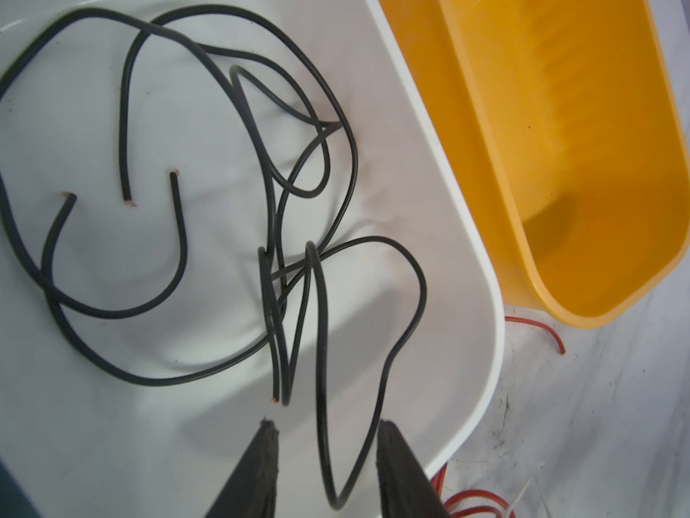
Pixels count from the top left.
the yellow bin at pixel (541, 77) from gripper fingertips (cm) ... 28.8
